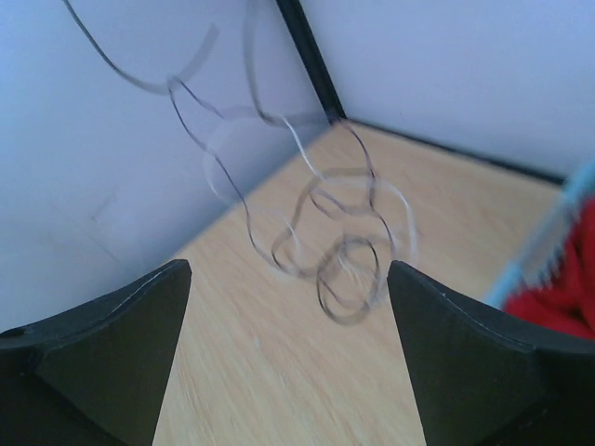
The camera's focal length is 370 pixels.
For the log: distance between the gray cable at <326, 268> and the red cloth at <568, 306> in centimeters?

27.3

